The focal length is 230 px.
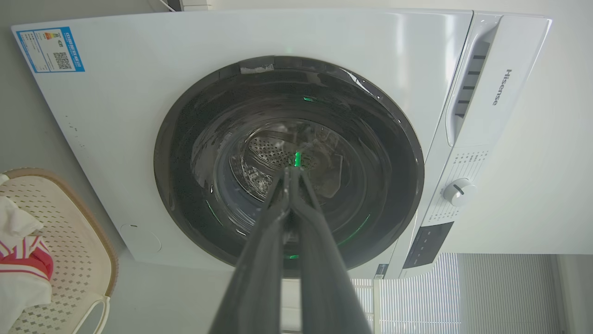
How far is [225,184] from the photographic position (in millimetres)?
488

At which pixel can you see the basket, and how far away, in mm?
(69, 232), 391 mm

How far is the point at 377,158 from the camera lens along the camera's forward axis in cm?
39.5

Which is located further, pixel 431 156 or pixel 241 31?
pixel 431 156

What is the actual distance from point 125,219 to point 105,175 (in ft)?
0.41

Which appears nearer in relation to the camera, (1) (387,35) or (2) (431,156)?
(1) (387,35)

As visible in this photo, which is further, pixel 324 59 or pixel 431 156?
pixel 431 156

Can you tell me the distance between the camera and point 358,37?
1.035 ft

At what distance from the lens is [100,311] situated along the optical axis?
16.31 inches

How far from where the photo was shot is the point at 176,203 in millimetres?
455

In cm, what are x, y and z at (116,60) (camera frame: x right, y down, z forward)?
(-28.9, -16.0, 35.8)

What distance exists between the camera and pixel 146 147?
1.416 feet

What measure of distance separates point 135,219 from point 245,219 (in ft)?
0.89

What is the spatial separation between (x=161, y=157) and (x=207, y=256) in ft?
0.93

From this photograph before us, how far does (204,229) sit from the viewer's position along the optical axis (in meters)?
0.49

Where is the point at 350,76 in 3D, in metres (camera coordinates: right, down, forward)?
(0.077, -0.118, 0.322)

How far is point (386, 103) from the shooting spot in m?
0.33

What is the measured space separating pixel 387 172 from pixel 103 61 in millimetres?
513
